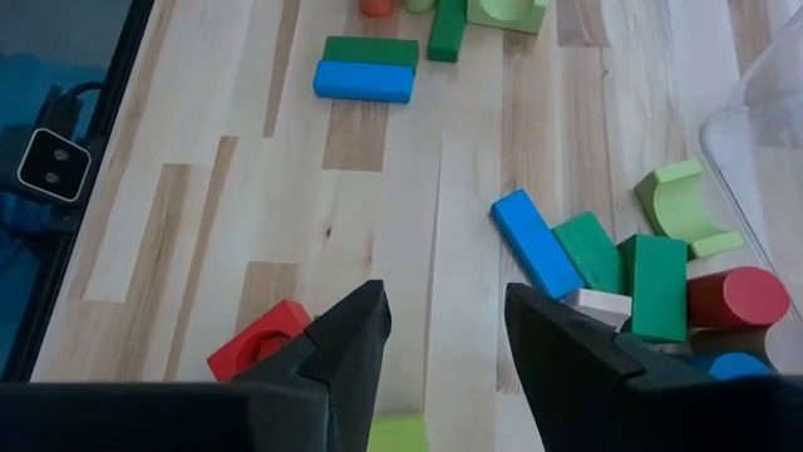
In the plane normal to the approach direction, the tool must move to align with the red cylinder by 15 centimeters right and 5 centimeters down.
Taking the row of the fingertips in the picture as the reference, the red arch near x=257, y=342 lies below it.
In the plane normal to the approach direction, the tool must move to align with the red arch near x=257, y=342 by 11 centimeters left and 10 centimeters down.
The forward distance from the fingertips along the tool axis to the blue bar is 15 centimeters.
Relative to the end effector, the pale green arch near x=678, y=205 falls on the right.
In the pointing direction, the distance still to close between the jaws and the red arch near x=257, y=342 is 11 centimeters.
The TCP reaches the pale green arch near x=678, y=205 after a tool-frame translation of 17 centimeters right, 2 centimeters down and 16 centimeters forward.
